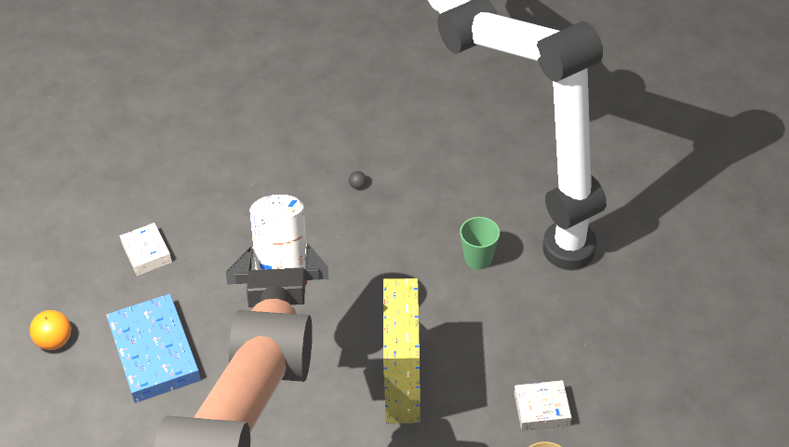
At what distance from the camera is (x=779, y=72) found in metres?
2.744

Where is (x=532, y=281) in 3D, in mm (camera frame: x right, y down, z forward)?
(260, 109, 2395)

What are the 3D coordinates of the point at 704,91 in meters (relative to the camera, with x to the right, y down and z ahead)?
(0.660, -0.280, 2.710)

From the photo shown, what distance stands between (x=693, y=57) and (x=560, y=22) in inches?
11.95

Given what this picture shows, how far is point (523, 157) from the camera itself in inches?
102.26

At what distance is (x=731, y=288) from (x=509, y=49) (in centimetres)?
63.5

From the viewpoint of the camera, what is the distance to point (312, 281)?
7.888 ft

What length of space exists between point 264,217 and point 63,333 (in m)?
0.524

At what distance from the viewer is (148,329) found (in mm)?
2299

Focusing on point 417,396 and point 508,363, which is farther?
point 508,363

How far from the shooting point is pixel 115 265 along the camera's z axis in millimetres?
2437

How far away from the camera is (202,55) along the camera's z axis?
9.220ft

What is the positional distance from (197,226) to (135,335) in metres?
0.294

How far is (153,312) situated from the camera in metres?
2.323

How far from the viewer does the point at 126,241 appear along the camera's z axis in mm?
2437

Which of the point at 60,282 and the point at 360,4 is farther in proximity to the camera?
the point at 360,4

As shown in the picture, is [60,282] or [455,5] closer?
[455,5]
